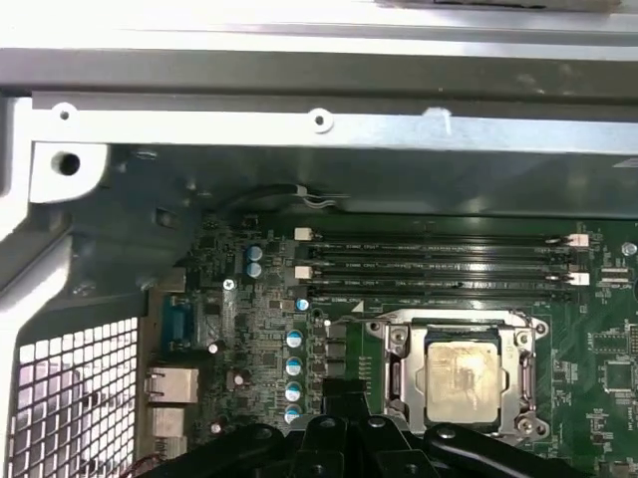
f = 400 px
What's the camera's distance to the silvery cpu cover at column 399, row 350 in cm? Answer in a sentence.
The estimated depth of the silvery cpu cover at column 399, row 350 from the camera is 21.7cm.
Less than 20cm between the lens and the perforated wall at column 69, row 387? (yes/no)
Yes
Range to the pale silvery-beige cpu at column 459, row 373 in cm? Answer in a sentence.
The z-distance from the camera to the pale silvery-beige cpu at column 459, row 373 is 21.2cm.
